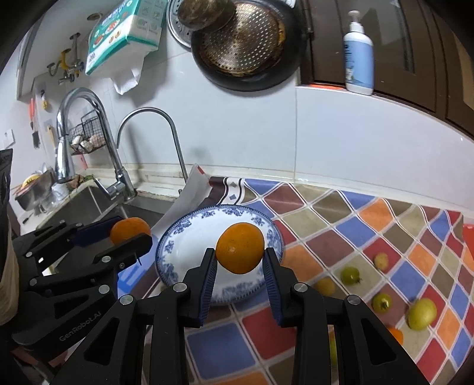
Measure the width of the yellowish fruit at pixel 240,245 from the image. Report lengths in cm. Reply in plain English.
Edge to edge, the yellowish fruit at pixel 240,245 spans 2.8 centimetres.
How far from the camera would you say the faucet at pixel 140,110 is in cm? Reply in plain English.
By my estimate, the faucet at pixel 140,110 is 26.4 centimetres from the camera.
